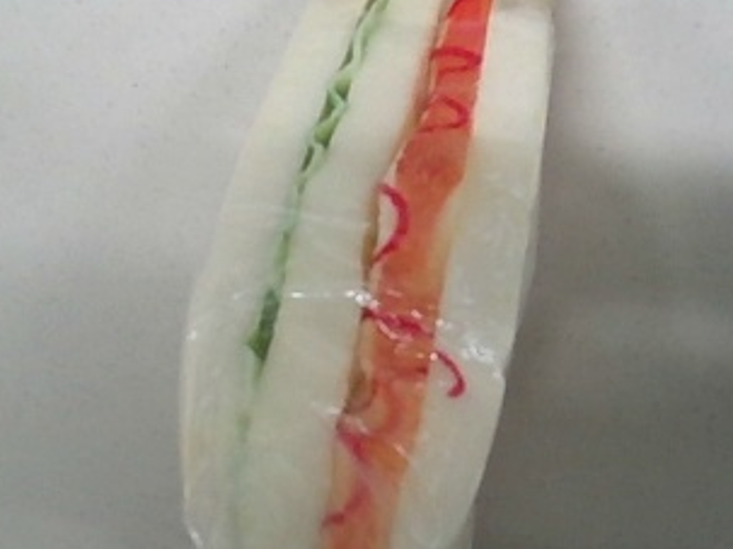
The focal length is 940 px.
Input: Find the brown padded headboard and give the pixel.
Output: not visible
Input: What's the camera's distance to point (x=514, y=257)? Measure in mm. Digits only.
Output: 144
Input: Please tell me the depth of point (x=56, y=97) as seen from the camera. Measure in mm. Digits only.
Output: 223
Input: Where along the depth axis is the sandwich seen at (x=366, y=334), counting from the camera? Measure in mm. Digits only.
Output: 135
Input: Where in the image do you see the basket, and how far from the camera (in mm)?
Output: no basket in view
